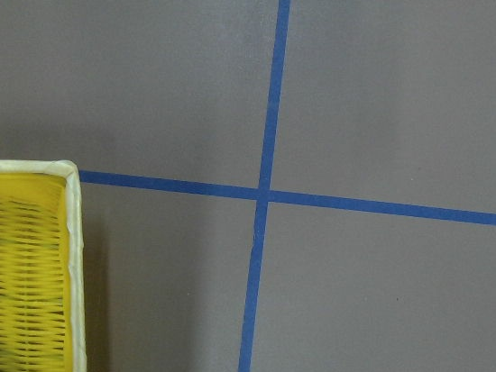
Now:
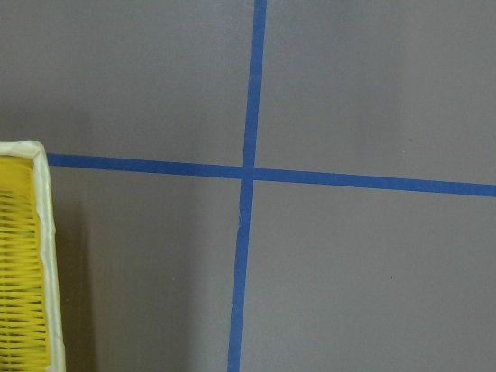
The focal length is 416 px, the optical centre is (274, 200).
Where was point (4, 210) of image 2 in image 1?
[30, 222]
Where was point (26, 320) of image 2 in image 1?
[46, 329]
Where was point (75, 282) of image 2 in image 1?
[93, 294]
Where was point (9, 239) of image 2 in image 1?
[33, 250]
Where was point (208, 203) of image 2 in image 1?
[224, 222]
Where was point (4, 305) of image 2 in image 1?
[25, 314]
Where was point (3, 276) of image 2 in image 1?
[25, 286]
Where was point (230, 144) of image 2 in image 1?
[247, 167]
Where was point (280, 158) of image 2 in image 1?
[293, 182]
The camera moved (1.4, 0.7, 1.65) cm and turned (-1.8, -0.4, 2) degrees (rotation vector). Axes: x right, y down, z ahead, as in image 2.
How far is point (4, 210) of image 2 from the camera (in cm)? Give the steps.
Same point in image 1: (30, 222)
Lens distortion: small
Without the rotation = (30, 222) rotated by (1.8, 0.4, -2) degrees = (35, 217)
Disparity in x = 35 − 4 = 31 px
Pixels from centre = 35 − 274 = -239 px
Depth = (focal length × move right − pixels from centre × move ahead) / disparity = (416 × 1.4 − (-239) × 1.65) / 31 = (582.4 − (-394.35)) / 31 = 976.75 / 31 = 31.5 cm
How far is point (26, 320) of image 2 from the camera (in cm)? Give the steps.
Same point in image 1: (46, 329)
Lens distortion: small
Without the rotation = (46, 329) rotated by (1.8, 0.4, -2) degrees = (56, 322)
Disparity in x = 56 − 26 = 30 px
Pixels from centre = 56 − 274 = -218 px
Depth = (focal length × move right − pixels from centre × move ahead) / disparity = (416 × 1.4 − (-218) × 1.65) / 30 = (582.4 − (-359.7)) / 30 = 942.1 / 30 = 31.4 cm
